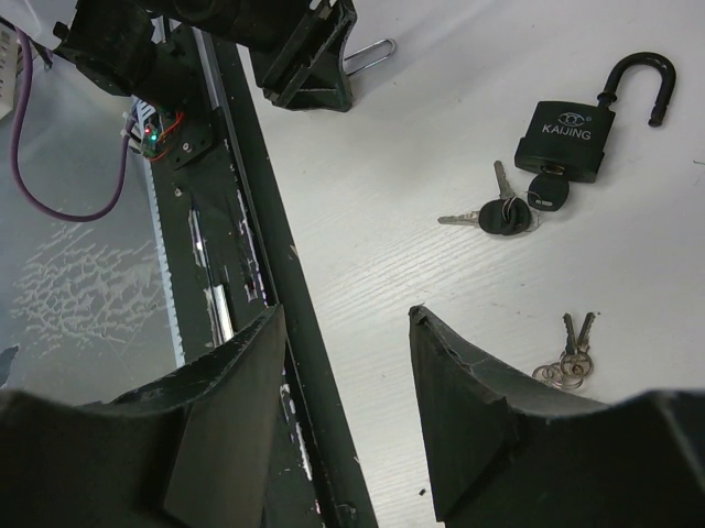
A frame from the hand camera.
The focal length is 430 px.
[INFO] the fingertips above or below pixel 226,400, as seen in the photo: Above.
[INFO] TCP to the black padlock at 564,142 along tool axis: 0.170 metres.
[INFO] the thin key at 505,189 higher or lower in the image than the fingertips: Higher.
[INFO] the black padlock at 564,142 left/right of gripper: Right.
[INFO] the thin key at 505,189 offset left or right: 0.120 metres right.
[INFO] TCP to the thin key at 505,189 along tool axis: 0.172 metres.
